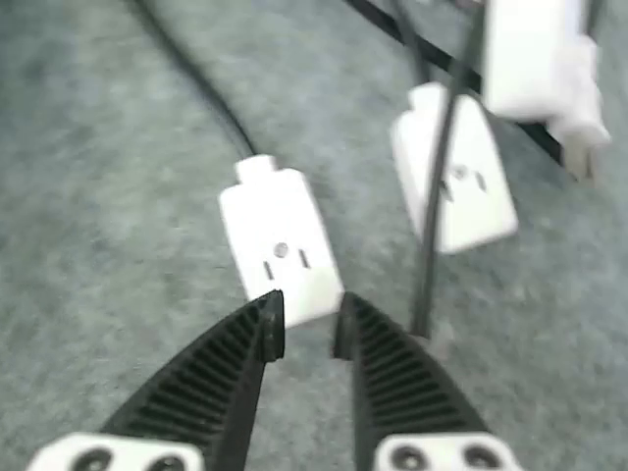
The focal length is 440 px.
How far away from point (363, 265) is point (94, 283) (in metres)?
0.098

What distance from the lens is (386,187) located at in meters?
0.169

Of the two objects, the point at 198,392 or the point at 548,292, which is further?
the point at 548,292

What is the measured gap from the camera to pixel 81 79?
0.500 ft

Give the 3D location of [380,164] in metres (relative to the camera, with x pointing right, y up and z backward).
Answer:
(0.021, 0.027, -0.168)

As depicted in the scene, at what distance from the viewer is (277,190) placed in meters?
0.149

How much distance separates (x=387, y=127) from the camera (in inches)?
6.56

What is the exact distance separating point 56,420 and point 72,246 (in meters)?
0.065

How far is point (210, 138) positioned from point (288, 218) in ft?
0.139

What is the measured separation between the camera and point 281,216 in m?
0.149

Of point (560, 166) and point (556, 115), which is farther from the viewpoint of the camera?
point (560, 166)

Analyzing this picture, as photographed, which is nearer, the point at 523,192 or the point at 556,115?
the point at 556,115

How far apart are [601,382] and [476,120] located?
0.415 ft

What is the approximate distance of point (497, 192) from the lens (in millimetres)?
151

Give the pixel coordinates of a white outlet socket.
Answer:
(279, 256)

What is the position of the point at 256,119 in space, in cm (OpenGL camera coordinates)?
(-2.4, 4.2, -16.1)

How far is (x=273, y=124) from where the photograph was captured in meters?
0.161

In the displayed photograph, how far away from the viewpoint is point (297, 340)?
170 mm
